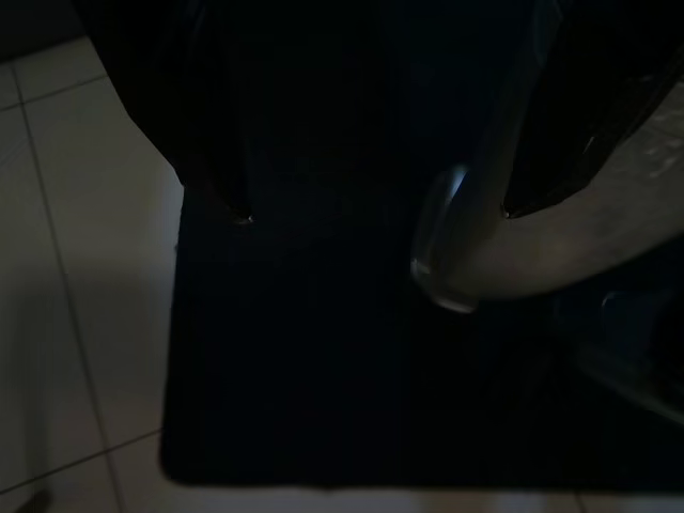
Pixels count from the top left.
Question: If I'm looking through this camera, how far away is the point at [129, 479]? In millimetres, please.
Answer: 577

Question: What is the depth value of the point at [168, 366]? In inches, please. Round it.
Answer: 24

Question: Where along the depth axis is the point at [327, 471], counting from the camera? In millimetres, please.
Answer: 576

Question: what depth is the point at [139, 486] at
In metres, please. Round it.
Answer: 0.57

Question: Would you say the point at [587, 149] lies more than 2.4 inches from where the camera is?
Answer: Yes.

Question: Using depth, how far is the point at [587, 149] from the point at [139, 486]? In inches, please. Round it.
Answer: 27

